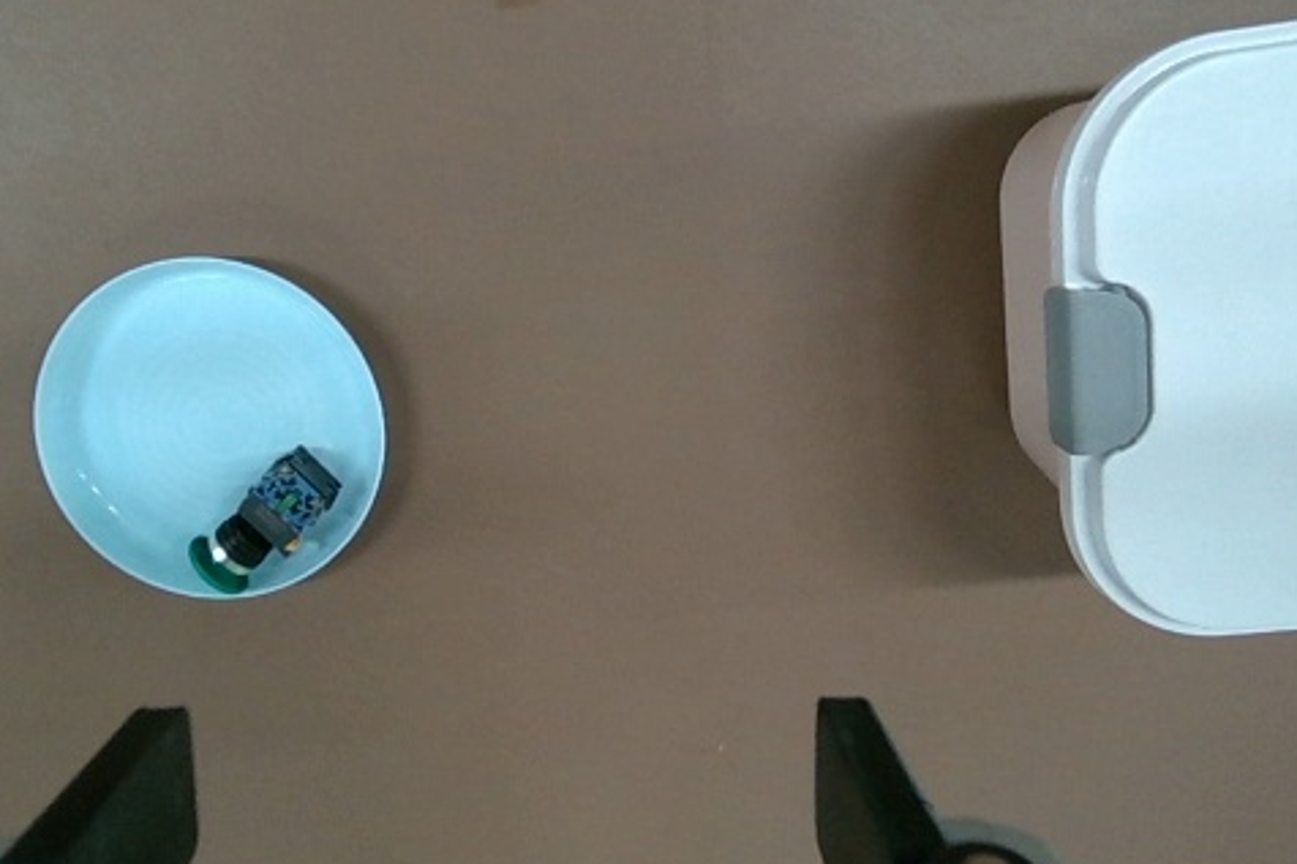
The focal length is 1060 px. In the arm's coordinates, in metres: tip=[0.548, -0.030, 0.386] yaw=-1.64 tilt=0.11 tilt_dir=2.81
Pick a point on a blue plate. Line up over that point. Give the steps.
Blue plate: pixel (175, 399)
Where the gripper would land: (579, 299)
Error right in the image ~ -0.217 m
Error up in the image ~ -0.051 m
Image right, in the arm's axes = (cos(yaw), sin(yaw)) = (cos(-1.64), sin(-1.64)) = (-0.069, -0.998)
Image up, in the arm's axes = (-sin(yaw), cos(yaw)) = (0.998, -0.069)
Move = error right * image right + error up * image up = -0.217 * (-0.069, -0.998) + (-0.051) * (0.998, -0.069) = (-0.036, 0.220) m
New position = tip + move = (0.548, -0.030) + (-0.036, 0.220) = (0.512, 0.190) m
Distance to move = sqrt((-0.036)**2 + 0.220**2) = 0.223 m
Lined up before moving (within 0.02 m)? 0.223 >= 0.02, so no
